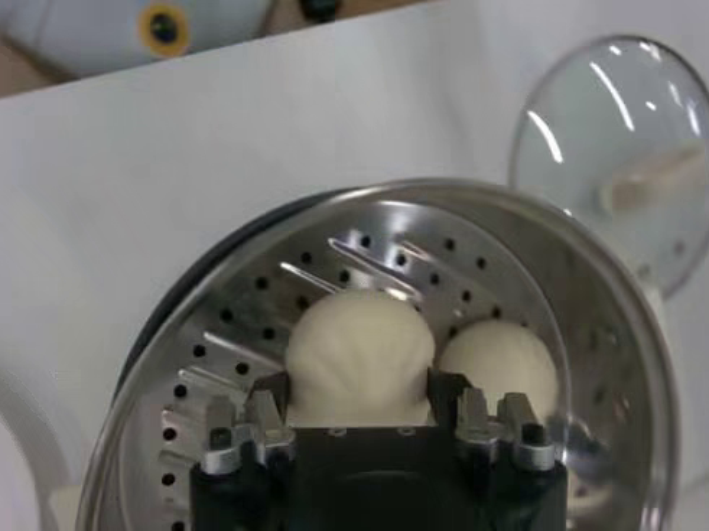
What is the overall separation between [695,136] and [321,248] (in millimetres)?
513

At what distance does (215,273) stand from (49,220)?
0.686 feet

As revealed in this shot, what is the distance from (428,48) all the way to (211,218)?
0.812 ft

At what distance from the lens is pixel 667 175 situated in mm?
461

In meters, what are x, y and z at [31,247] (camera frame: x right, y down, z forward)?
(-0.238, -0.013, 0.339)

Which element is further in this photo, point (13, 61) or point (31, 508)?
point (13, 61)

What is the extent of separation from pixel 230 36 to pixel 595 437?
0.84 m

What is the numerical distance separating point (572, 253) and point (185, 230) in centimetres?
27.8

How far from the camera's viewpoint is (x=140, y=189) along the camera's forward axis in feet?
1.19

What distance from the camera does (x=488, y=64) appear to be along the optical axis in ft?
1.50

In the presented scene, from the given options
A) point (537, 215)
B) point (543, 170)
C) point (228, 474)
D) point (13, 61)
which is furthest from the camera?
point (13, 61)

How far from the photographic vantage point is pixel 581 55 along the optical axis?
1.603 ft

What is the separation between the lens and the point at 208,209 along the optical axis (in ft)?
1.25

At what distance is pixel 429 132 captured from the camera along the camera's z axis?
0.44 meters

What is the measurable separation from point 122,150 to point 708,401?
690 millimetres

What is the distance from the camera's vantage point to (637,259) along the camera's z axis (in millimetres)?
529

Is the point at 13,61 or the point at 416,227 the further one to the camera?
the point at 13,61

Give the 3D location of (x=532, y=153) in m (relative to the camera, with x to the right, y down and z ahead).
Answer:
(0.175, -0.110, 0.476)

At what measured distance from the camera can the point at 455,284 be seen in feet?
0.96

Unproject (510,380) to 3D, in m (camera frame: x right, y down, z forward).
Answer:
(0.087, 0.064, 0.268)

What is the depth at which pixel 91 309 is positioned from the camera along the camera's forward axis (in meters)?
0.35

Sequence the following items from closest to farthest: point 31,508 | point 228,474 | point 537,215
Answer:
point 228,474 → point 537,215 → point 31,508

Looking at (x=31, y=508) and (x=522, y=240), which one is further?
(x=31, y=508)
